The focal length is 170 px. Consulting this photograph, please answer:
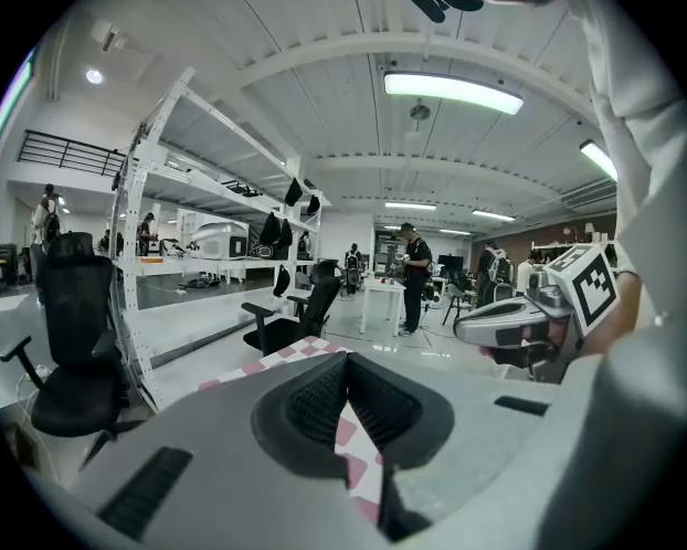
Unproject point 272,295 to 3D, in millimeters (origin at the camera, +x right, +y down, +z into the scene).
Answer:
(-738, 214, 1643)

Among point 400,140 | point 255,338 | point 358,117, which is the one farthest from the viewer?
point 400,140

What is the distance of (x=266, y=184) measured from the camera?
1603 mm

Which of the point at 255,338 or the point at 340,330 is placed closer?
the point at 255,338

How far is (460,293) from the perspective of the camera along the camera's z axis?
2687mm

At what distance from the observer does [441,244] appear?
492.1 cm

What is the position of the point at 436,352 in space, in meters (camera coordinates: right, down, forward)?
(1.199, 1.006, 1.879)

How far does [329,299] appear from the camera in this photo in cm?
133.9

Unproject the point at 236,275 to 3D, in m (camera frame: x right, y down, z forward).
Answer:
(-2.532, 0.019, 3.567)

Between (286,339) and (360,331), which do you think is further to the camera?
(360,331)

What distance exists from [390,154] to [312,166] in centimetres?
135.6

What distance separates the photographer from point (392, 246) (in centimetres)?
484.8

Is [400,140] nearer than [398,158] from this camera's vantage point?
Yes

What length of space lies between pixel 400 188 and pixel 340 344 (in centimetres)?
357.2

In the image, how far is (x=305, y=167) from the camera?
7.854 feet

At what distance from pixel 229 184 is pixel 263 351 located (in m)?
6.86

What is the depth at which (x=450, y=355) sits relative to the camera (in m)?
1.82

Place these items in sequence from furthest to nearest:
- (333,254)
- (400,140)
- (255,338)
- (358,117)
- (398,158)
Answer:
(333,254)
(398,158)
(400,140)
(358,117)
(255,338)

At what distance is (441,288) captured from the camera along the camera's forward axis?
4.63m

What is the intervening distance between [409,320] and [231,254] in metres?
2.41

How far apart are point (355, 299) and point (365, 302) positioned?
5.839 feet

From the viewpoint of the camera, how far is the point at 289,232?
1.39 meters

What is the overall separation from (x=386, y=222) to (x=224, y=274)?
181.64 inches
